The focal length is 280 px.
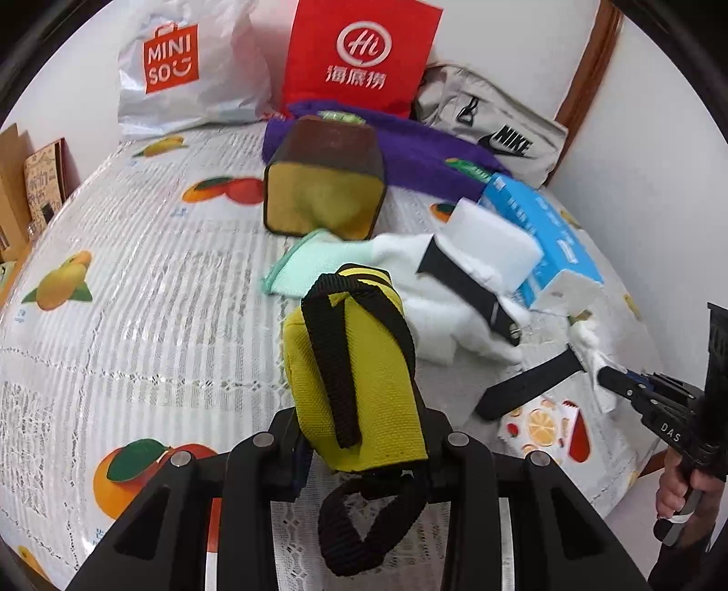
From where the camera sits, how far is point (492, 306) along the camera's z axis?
6.50 inches

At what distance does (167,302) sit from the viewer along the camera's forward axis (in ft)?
0.472

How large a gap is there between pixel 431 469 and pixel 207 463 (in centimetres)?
6.8

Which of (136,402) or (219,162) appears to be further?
(219,162)

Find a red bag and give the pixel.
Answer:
(360, 55)

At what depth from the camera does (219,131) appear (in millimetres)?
304

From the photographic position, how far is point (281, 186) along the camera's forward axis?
166 mm

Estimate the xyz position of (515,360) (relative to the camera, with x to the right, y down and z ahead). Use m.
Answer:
(0.105, 0.030, 0.165)

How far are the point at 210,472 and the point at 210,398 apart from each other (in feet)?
0.205

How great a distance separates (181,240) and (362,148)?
15.4 cm

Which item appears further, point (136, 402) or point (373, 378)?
point (136, 402)

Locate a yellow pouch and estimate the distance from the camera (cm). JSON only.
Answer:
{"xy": [360, 378], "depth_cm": 8.1}

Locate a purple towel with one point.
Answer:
(423, 155)

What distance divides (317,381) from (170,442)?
0.296 feet

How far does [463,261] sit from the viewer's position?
0.173 metres

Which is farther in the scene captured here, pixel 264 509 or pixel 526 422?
pixel 526 422

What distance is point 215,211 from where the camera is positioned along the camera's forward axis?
20.1 centimetres

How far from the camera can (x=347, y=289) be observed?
89 mm

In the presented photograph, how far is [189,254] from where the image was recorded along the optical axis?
0.556ft

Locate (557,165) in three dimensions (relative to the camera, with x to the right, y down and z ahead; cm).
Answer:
(59.6, -45.5, 59.3)
